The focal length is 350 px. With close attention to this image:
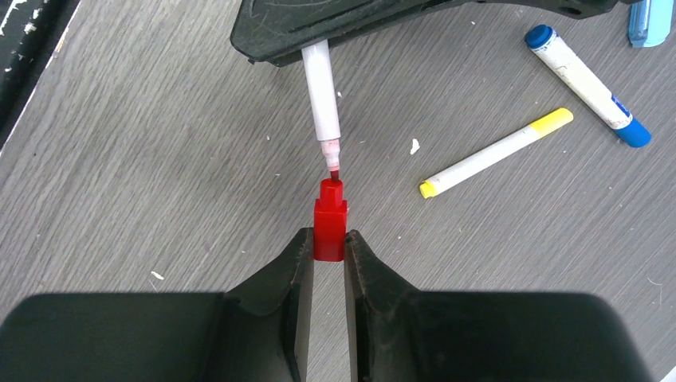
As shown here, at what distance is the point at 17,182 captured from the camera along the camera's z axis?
0.177 m

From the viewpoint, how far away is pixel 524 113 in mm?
245

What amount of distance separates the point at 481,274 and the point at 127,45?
11.56 inches

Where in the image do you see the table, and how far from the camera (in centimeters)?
(159, 158), 19.1 centimeters

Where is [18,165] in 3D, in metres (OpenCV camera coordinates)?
(-0.161, -0.015, 0.174)

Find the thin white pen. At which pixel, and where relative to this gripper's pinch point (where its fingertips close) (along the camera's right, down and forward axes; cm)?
[320,87], offset (-0.2, -5.6, -2.9)

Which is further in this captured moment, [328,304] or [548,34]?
[328,304]

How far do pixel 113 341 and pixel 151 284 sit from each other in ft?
0.697

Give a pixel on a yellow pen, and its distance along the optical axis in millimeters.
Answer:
(494,152), 241 millimeters

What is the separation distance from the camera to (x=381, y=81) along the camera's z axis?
20.9 centimetres

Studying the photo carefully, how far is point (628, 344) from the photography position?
3.2 centimetres

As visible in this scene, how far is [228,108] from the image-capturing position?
0.630 feet

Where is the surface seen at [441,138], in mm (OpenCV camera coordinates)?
(73, -38, 235)

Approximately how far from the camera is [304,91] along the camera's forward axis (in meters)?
0.200

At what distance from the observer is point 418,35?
205 millimetres

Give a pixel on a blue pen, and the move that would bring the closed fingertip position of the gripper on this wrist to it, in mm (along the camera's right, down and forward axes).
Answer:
(585, 86), offset (176, -93, 85)

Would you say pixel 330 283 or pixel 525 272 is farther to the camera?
pixel 525 272

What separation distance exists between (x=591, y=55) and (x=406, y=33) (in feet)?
0.479

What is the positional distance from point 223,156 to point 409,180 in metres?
0.123

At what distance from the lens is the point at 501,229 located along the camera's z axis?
0.914 feet

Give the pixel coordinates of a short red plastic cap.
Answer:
[329,216]

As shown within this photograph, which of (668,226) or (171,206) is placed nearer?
(171,206)
